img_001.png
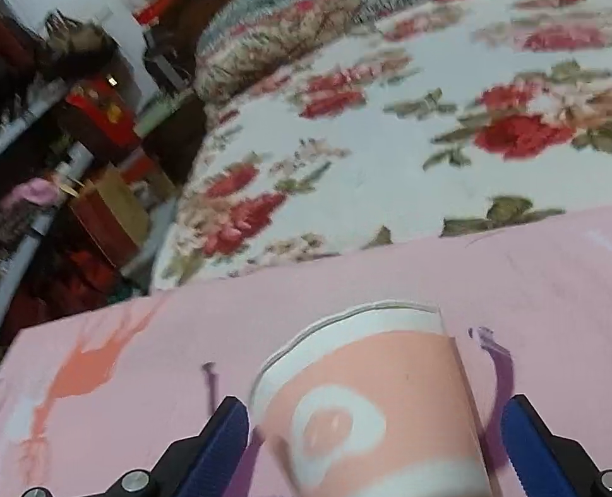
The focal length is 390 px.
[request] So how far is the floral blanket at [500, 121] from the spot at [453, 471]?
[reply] approx. 383 millimeters
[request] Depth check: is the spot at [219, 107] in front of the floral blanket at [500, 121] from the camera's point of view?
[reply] no
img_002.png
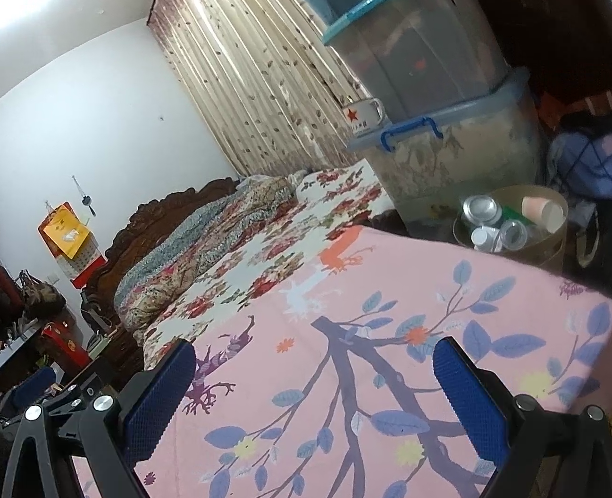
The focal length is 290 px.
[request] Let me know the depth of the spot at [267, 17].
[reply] approx. 1288 millimeters
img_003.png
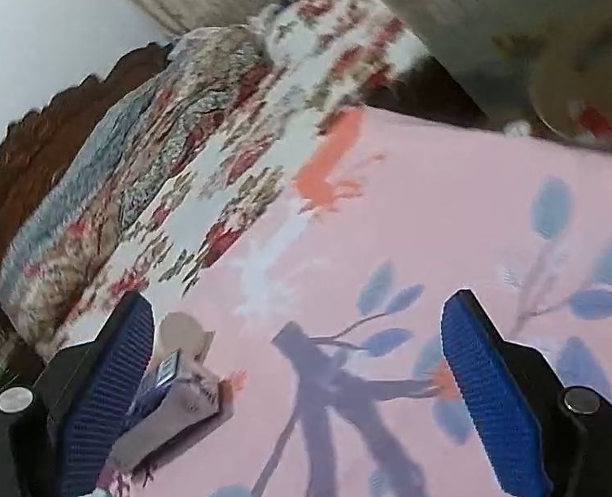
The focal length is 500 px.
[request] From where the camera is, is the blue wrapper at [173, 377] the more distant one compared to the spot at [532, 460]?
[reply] yes
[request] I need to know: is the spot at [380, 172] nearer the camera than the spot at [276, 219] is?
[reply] yes
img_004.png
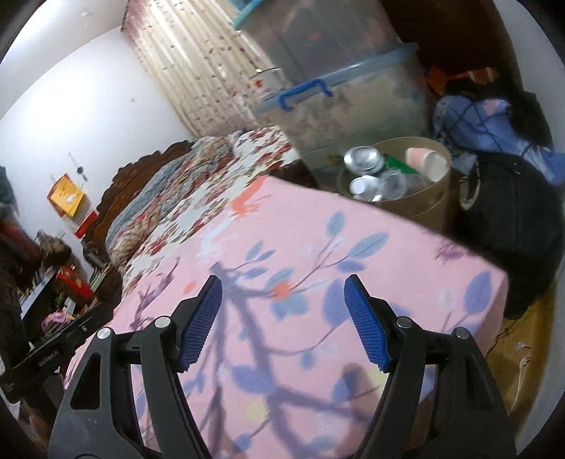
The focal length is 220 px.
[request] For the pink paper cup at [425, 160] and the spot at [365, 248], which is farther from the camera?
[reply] the pink paper cup at [425, 160]
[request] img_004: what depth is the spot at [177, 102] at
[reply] approx. 1977 millimeters
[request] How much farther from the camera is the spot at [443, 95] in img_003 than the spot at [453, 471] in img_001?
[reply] 673 millimeters
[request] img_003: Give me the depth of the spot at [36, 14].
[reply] approx. 2121 millimeters
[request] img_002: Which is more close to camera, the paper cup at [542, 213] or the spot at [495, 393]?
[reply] the spot at [495, 393]
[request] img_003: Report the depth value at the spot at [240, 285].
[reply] approx. 524 millimeters
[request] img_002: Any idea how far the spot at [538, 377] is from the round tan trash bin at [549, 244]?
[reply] approx. 237 millimeters
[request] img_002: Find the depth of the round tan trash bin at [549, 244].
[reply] approx. 305 millimeters
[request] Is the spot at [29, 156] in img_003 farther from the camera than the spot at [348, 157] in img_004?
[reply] yes
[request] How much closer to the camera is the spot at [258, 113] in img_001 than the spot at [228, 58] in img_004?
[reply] 408 millimeters
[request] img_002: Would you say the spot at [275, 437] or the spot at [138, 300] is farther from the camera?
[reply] the spot at [138, 300]
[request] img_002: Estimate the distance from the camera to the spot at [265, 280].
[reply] approx. 943 millimeters
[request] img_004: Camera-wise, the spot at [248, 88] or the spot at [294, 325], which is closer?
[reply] the spot at [294, 325]
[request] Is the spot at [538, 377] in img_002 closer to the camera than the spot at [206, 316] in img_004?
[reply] no
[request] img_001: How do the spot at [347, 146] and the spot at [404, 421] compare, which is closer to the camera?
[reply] the spot at [404, 421]
